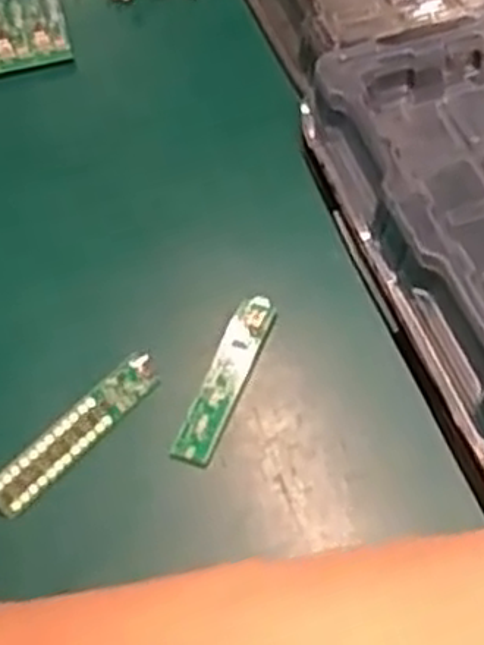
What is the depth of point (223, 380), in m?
0.44
